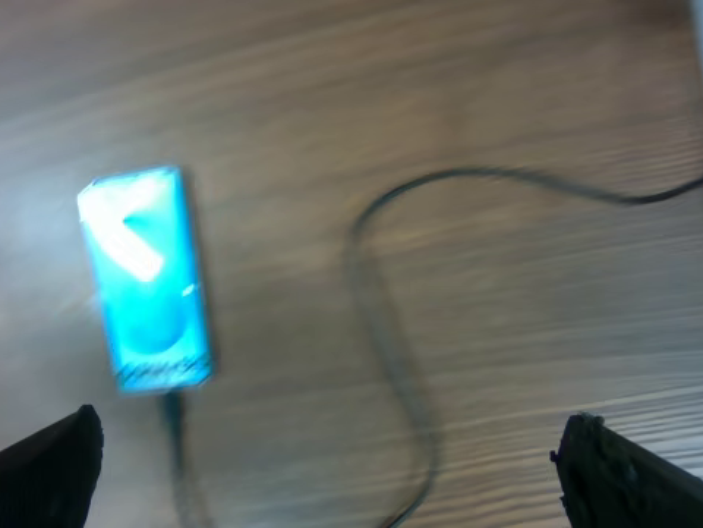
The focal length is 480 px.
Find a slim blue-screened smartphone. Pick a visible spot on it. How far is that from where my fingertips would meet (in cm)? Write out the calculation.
Where the fingertips would meet: at (329, 437), depth ≈ 9.5 cm
Slim blue-screened smartphone: at (135, 210), depth ≈ 32.1 cm
Forward = object depth − fingertip depth = 32.1 − 9.5 = 22.6 cm
Right of the fingertips ≈ -13.2 cm
Down from the fingertips ≈ -7.0 cm
Distance = √(forward² + right² + down²) = √(22.6² + (-13.2)² + (-7.0)²) = 27.1 cm
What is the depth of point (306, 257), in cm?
31.6
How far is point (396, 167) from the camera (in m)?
0.307
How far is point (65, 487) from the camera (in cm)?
8.2
